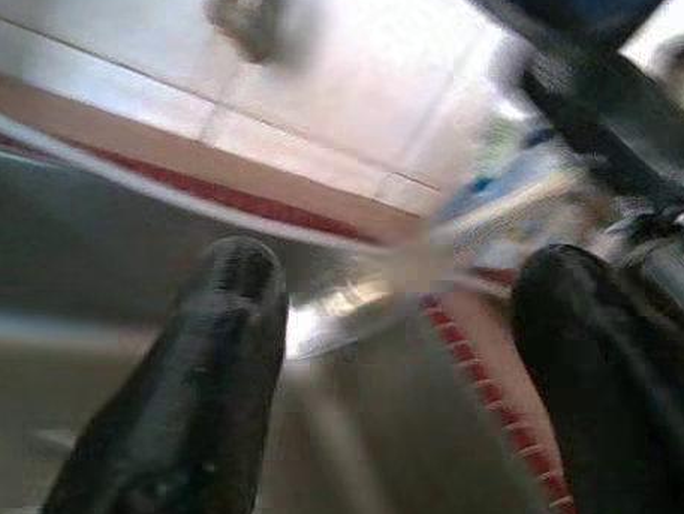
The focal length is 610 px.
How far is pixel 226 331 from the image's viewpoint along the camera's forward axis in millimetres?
72

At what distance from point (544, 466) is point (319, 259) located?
22.4 cm

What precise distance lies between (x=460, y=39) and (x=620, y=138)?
1.388ft

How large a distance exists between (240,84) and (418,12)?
16.0cm

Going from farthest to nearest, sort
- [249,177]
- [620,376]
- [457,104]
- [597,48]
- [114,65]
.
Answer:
[457,104] → [249,177] → [114,65] → [597,48] → [620,376]

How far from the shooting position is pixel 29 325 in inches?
17.24

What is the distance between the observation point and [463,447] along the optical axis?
0.43m

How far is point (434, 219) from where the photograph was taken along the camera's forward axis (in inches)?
21.89

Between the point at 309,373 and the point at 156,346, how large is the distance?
1.568 feet

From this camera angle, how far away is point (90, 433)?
6.3 centimetres

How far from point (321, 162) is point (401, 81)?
102 mm

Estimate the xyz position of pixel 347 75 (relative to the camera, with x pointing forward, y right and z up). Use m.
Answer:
(0.512, 0.005, 0.153)

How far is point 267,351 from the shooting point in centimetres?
7.9

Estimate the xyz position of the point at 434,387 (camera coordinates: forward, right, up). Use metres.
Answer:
(0.463, 0.071, -0.099)

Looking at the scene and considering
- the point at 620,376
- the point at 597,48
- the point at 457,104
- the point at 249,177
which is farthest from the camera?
the point at 457,104

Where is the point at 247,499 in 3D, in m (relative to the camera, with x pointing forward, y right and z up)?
(0.068, -0.010, -0.027)

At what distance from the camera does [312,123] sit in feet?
1.74

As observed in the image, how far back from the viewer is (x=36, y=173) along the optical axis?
0.38 meters

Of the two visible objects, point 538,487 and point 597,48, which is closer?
point 597,48

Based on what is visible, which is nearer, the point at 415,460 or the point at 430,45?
the point at 415,460

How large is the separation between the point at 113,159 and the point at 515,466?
33.4cm

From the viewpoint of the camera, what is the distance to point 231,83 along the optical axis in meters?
0.48
